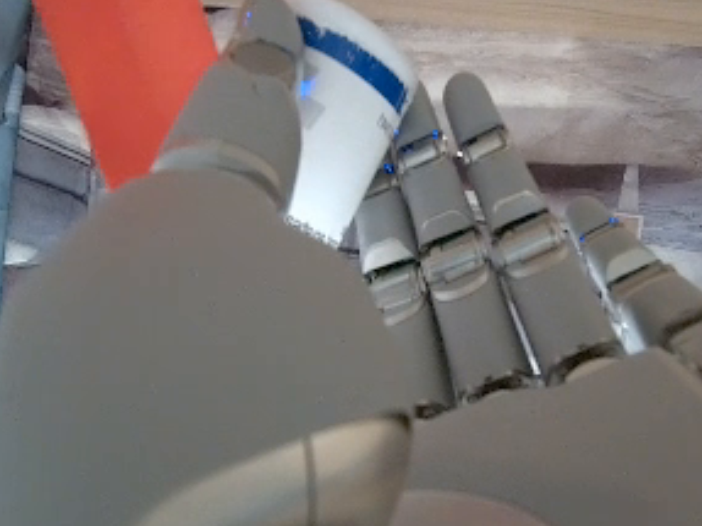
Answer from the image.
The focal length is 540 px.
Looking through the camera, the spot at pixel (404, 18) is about 62.5 cm away.
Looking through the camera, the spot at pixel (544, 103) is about 57.0 cm away.
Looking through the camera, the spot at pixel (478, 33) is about 60.6 cm away.
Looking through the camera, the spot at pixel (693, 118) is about 50.9 cm away.
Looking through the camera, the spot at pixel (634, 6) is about 45.9 cm away.
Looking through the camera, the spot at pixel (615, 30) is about 52.3 cm away.
